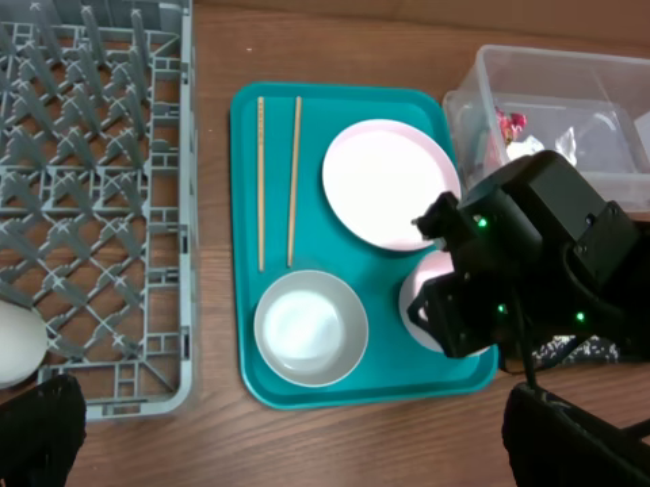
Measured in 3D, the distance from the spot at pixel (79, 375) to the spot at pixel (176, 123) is 0.307 m.
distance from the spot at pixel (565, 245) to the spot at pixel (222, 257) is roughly 0.353 m
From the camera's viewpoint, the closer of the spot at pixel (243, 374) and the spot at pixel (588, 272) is the spot at pixel (588, 272).
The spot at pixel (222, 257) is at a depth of 0.504 m.
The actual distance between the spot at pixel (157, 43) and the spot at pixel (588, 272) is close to 0.558 m.
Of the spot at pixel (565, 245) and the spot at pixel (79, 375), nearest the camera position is the spot at pixel (565, 245).
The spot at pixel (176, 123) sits 0.531 m from the camera.
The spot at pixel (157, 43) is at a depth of 0.567 m.
